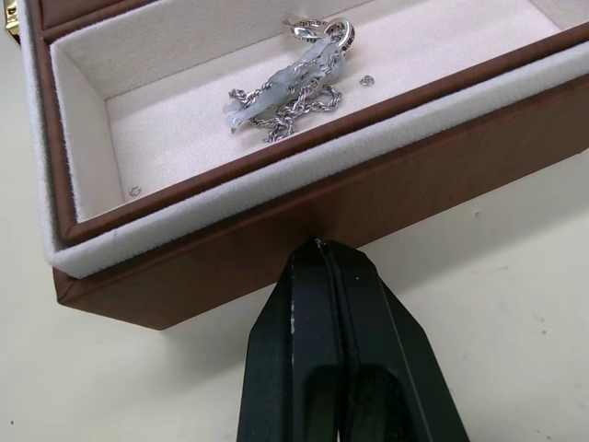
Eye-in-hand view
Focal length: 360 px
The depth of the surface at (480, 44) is 14 cm.
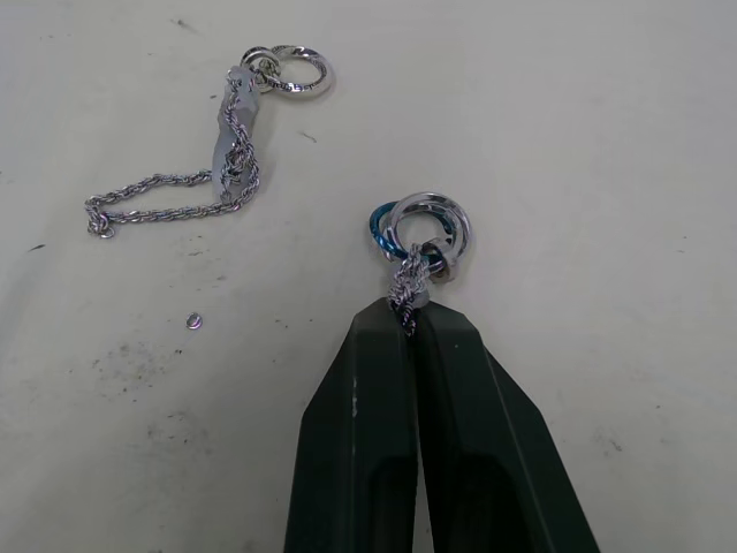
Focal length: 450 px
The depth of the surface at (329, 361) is 10 cm.
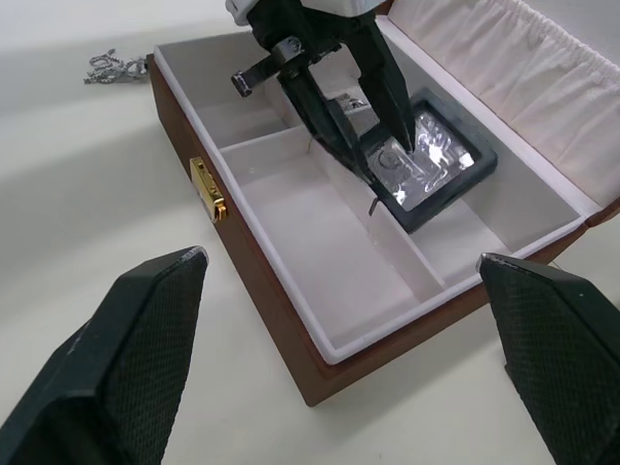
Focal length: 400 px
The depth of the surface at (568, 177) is 23 cm.
